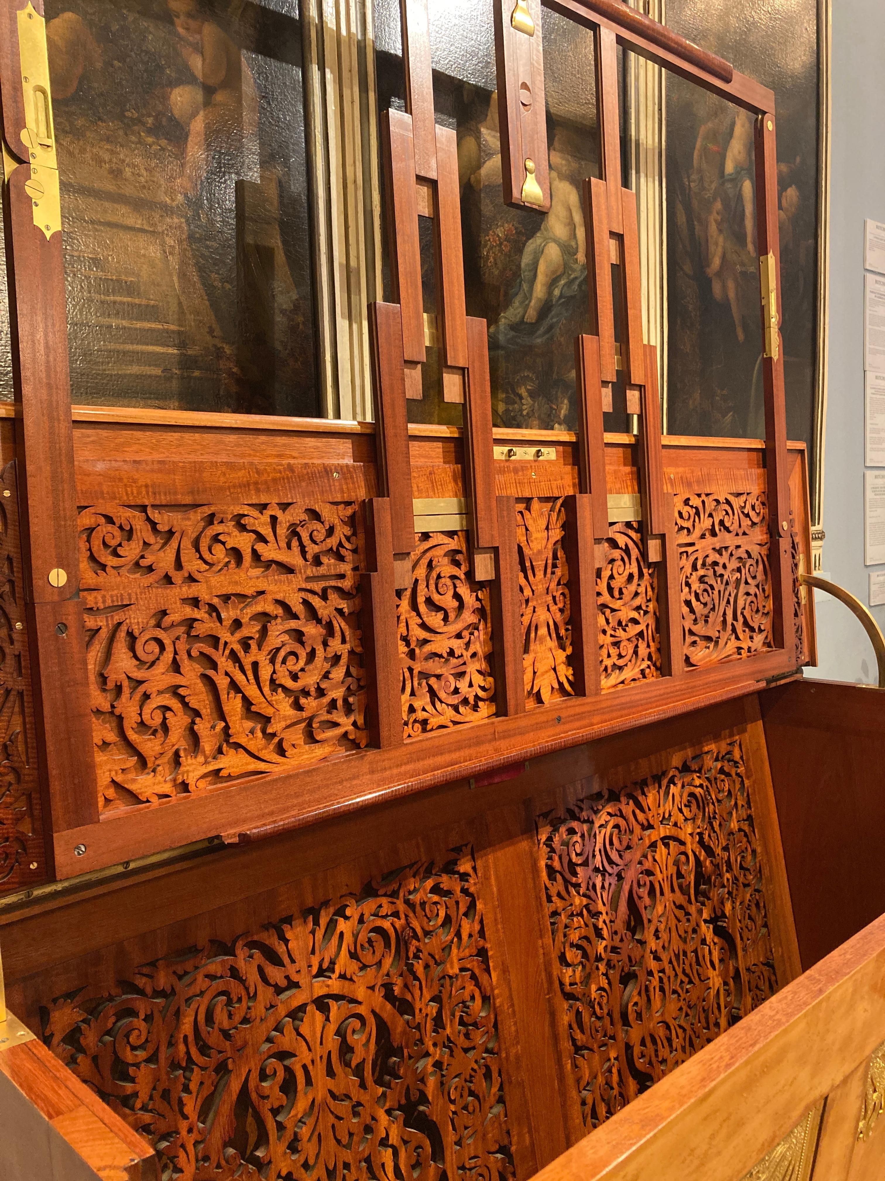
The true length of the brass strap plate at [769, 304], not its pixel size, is fourteen centimetres.
